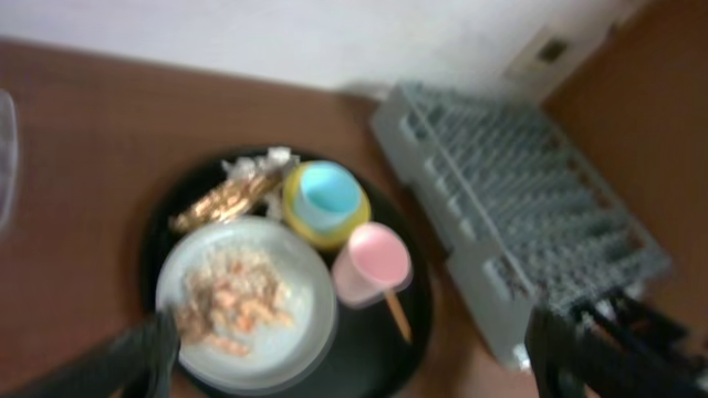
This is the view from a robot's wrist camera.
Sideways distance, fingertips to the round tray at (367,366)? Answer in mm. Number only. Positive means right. +15
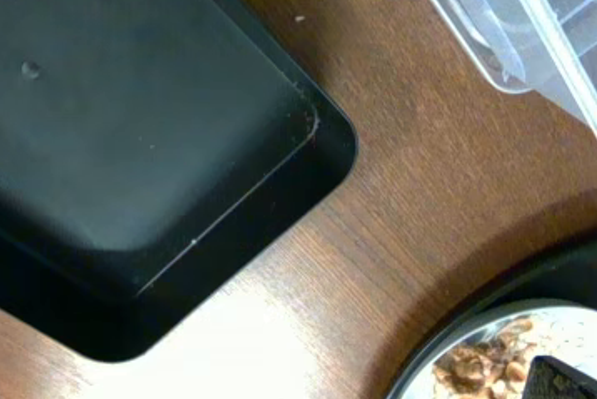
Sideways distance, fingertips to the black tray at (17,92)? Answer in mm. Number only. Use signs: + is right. -117
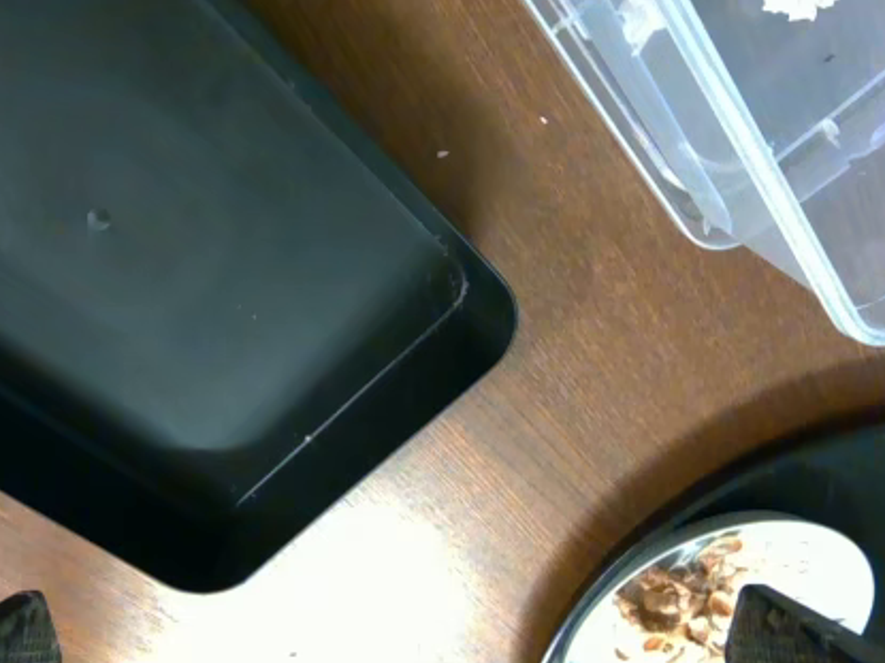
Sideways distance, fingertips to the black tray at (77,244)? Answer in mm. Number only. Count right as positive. -118
